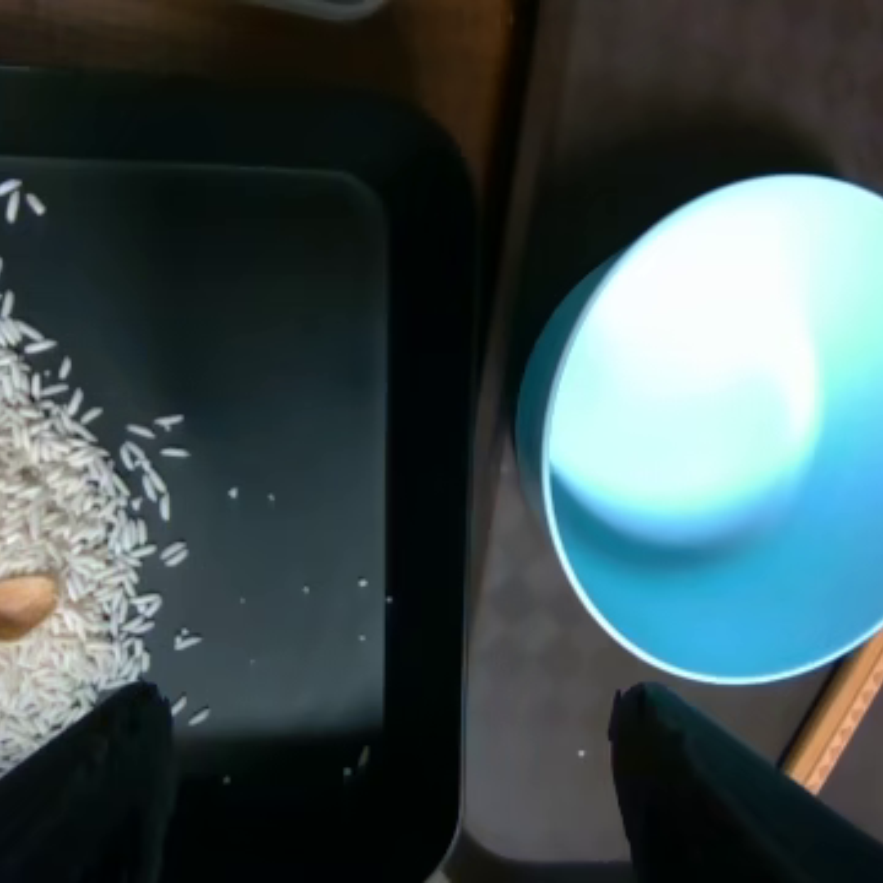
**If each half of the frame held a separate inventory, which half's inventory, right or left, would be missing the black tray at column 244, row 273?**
Right.

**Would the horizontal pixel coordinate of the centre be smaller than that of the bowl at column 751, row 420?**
Yes.

